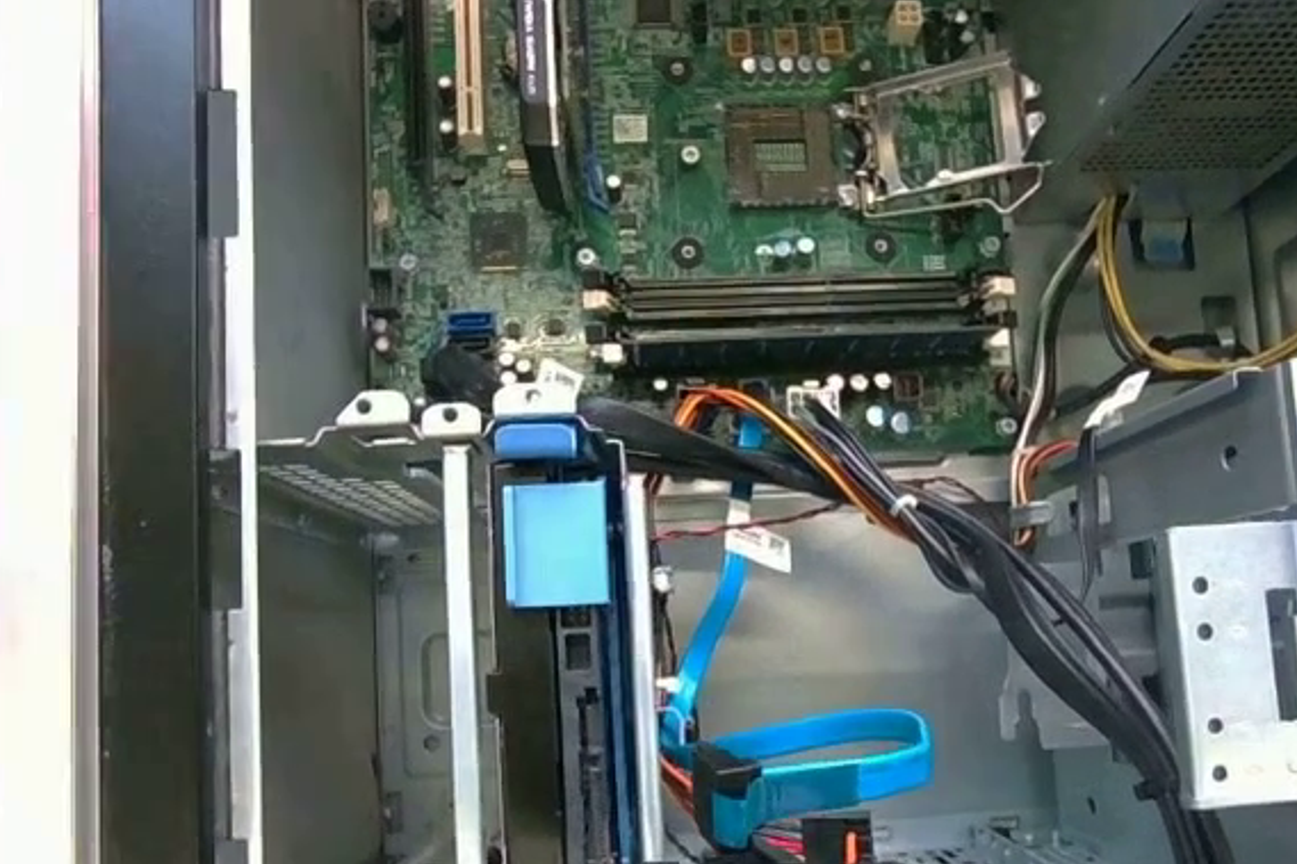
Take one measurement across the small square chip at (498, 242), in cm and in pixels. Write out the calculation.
Actual size ≈ 2.2 cm
Edges: (498, 213), (498, 270)
Size in pixels = 270 − 213 = 57 px
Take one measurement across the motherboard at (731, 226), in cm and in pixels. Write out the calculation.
Actual size ≈ 24.3 cm
Edges: (372, 226), (1004, 226)
Size in pixels = 1004 − 372 = 632 px
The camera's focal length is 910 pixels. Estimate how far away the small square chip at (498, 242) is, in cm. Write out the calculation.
Distance from the camera = focal length × actual size ÷ size in pixels = 910 × 2.2 ÷ 57 = 35.1 cm
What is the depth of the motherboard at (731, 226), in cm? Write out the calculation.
Distance from the camera = focal length × actual size ÷ size in pixels = 910 × 24.3 ÷ 632 = 35.0 cm
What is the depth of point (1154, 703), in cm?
23.0
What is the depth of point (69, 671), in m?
0.334
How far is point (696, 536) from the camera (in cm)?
34.2
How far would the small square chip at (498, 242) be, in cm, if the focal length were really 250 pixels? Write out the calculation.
Distance from the camera = focal length × actual size ÷ size in pixels = 250 × 2.2 ÷ 57 = 9.6 cm
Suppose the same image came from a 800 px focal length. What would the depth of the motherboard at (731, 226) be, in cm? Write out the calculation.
Distance from the camera = focal length × actual size ÷ size in pixels = 800 × 24.3 ÷ 632 = 30.8 cm
